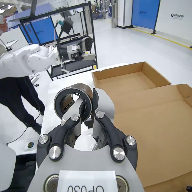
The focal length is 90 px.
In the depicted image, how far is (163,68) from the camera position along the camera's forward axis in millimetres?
1563

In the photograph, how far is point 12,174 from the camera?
0.948 feet

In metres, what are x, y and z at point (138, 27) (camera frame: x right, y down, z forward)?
(1.767, -2.824, 3.495)

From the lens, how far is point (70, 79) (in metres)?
0.603

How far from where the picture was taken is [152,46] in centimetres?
218.1

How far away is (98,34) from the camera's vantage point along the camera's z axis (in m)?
3.724

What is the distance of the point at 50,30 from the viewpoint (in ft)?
10.301

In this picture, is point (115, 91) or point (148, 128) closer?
point (148, 128)

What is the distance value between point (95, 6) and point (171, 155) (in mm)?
6153

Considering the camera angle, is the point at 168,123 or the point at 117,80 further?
the point at 117,80

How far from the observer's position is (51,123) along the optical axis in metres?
0.402

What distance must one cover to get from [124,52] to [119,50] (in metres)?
0.219

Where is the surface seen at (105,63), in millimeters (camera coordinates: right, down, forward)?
(193, -734, 1985)

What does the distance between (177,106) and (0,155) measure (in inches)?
26.53

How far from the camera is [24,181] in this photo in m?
0.488

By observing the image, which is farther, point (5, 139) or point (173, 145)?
point (5, 139)

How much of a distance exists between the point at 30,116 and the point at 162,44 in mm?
3106
